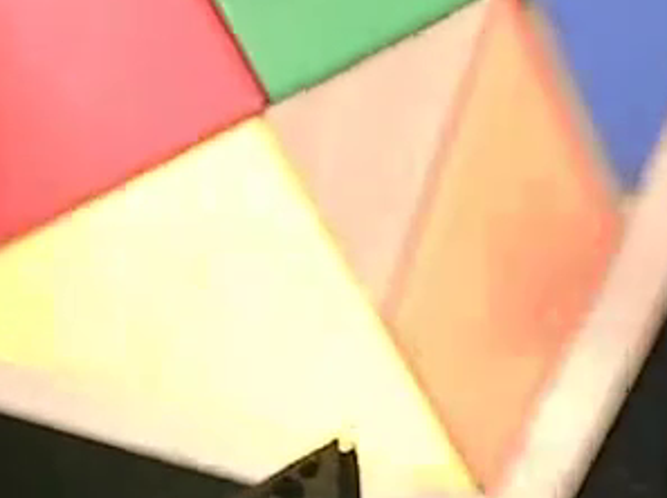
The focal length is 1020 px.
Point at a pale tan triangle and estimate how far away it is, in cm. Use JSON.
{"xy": [362, 133], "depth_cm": 14.8}
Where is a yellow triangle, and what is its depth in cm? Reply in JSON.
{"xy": [196, 290], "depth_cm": 15.9}
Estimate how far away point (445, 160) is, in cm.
15.0
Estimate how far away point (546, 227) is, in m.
0.153
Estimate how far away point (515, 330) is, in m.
0.161
